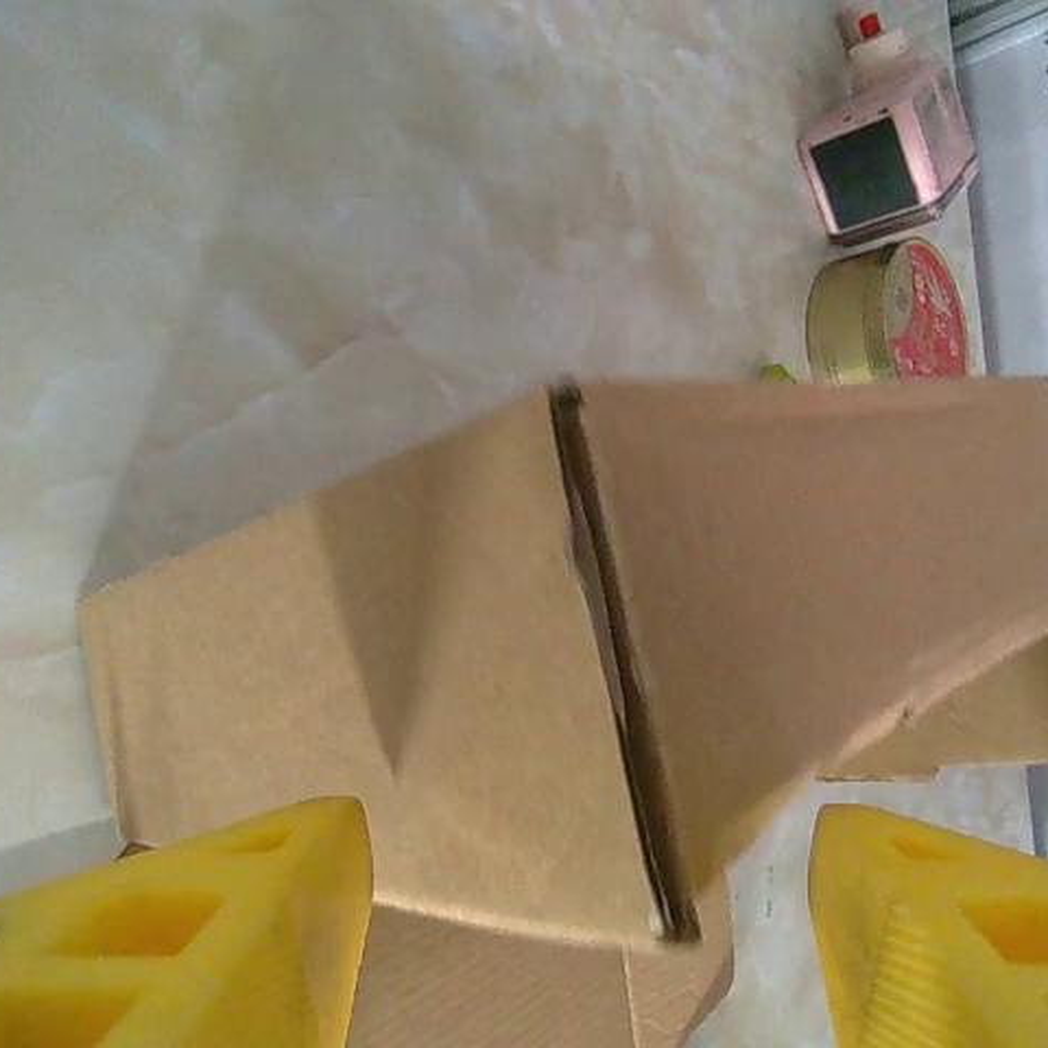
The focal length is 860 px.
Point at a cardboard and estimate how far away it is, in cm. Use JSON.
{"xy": [577, 634], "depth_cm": 8.7}
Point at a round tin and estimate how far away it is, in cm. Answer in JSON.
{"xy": [887, 317], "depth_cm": 38.3}
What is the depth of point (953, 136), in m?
0.402
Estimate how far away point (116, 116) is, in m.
0.191
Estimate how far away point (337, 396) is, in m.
0.228
